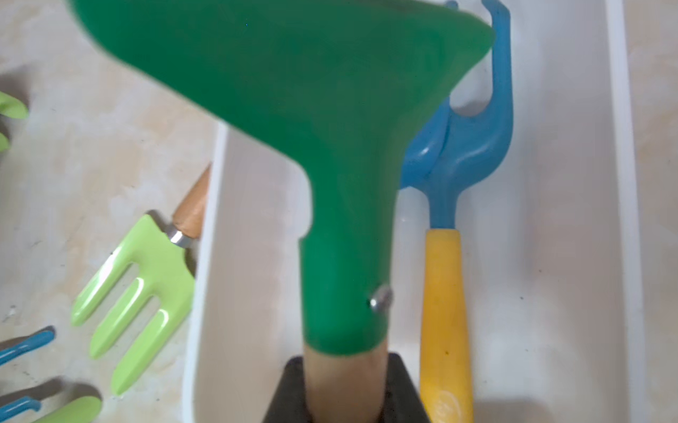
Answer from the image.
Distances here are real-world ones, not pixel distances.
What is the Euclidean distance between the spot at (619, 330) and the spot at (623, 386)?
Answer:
1.6cm
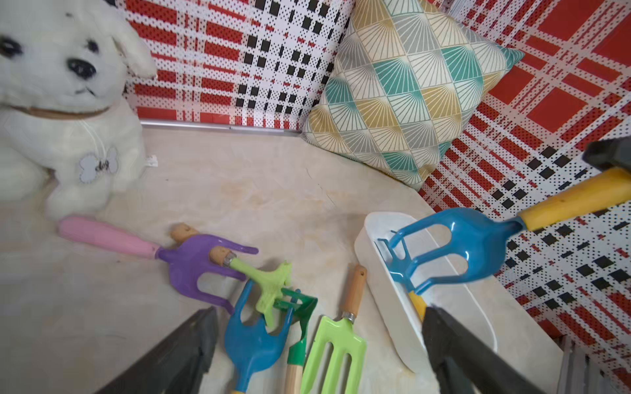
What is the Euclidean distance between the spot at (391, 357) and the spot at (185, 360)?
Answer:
32.6cm
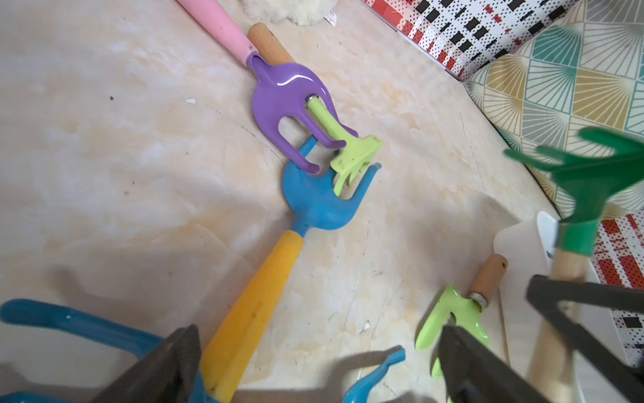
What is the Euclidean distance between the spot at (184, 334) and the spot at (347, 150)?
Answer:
18.0cm
